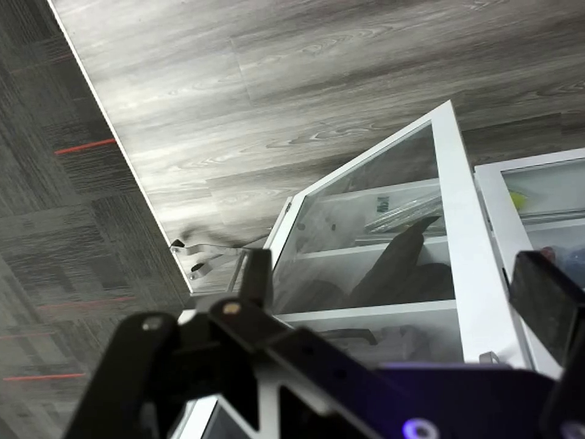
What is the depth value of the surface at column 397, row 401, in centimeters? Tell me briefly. The surface at column 397, row 401 appears at a camera distance of 7.4 cm.
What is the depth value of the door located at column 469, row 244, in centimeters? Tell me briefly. The door located at column 469, row 244 appears at a camera distance of 65.6 cm.
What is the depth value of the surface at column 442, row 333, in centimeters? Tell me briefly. The surface at column 442, row 333 appears at a camera distance of 94.6 cm.
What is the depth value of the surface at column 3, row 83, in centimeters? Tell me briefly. The surface at column 3, row 83 appears at a camera distance of 168.7 cm.
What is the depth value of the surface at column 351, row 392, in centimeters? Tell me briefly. The surface at column 351, row 392 appears at a camera distance of 7.9 cm.
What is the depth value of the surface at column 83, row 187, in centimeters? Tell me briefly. The surface at column 83, row 187 appears at a camera distance of 185.4 cm.
